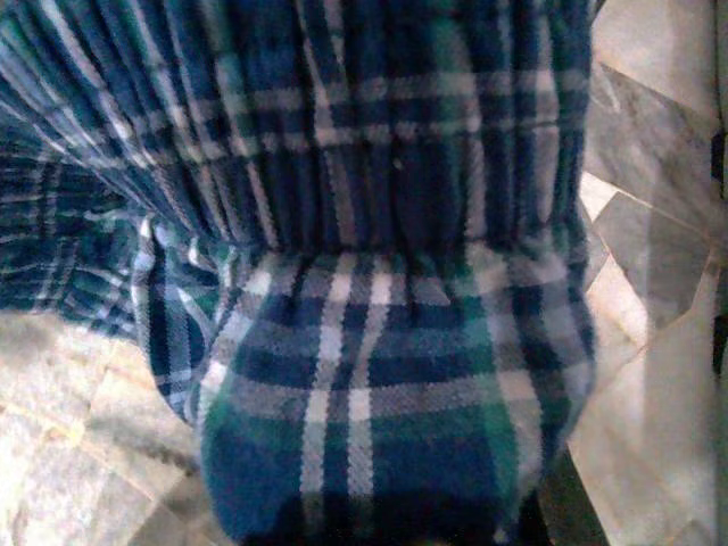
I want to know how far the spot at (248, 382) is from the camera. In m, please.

0.062

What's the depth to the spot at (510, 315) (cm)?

6.3

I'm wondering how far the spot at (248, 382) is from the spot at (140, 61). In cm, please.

4.6

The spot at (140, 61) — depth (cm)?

6.3

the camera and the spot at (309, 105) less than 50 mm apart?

No

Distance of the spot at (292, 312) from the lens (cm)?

6.4

